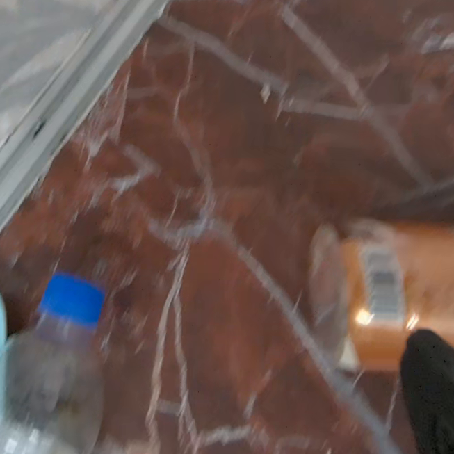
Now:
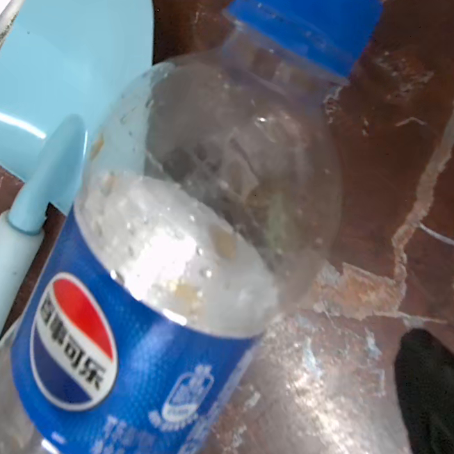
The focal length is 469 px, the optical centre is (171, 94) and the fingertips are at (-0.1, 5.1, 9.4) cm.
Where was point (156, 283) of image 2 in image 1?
[9, 451]
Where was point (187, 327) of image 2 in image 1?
out of view
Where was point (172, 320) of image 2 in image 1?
out of view
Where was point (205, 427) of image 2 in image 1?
out of view
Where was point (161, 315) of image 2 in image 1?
out of view
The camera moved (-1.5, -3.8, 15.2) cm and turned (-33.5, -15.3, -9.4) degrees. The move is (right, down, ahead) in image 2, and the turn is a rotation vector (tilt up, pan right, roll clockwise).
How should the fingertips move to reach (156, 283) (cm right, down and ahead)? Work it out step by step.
Same point in image 1: (9, 451)
Lens distortion: small, but non-square pixels can throw off triangulation
Depth by eye ≈ 9.5 cm
Right of the camera ≈ -0.3 cm
Down from the camera ≈ 3.6 cm
Offset = (right, down, depth) - fingertips = (-0.3, 3.6, 9.5) - (-0.1, 5.1, 9.4) = (-0.2, -1.5, 0.1) cm
Between the fingers? maybe
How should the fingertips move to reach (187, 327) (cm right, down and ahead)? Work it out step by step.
Same point in image 1: out of view, so can't triangulate
Depth by eye ≈ 9.6 cm
Right of the camera ≈ 0.3 cm
Down from the camera ≈ 4.4 cm
Offset = (right, down, depth) - fingertips = (0.3, 4.4, 9.6) - (-0.1, 5.1, 9.4) = (0.4, -0.7, 0.2) cm
Between the fingers? yes
